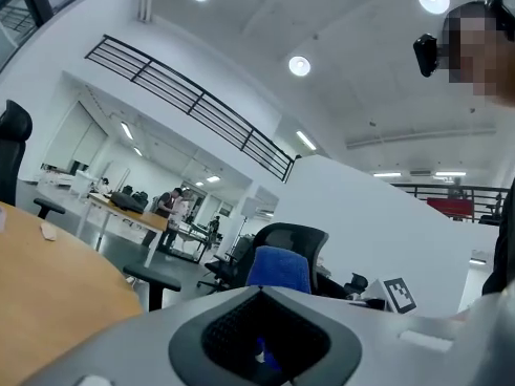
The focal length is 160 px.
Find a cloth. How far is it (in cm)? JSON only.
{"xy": [280, 267], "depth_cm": 20.6}
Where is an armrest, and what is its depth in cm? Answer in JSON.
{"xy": [154, 276], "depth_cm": 55.4}
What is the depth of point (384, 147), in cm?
482.4
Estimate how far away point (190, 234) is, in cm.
330.8
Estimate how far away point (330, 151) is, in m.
5.540
